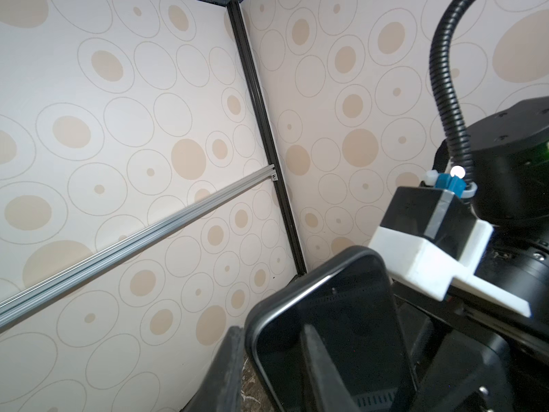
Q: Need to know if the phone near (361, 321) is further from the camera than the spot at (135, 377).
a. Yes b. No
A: b.
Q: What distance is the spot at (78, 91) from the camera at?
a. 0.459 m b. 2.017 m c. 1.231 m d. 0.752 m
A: a.
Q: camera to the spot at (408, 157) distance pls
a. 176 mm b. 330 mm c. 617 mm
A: c.
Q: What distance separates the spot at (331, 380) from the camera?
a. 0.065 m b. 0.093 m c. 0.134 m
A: a.
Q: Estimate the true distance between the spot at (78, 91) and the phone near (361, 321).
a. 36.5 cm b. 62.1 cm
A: b.
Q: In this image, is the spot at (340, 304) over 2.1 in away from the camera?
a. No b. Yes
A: b.
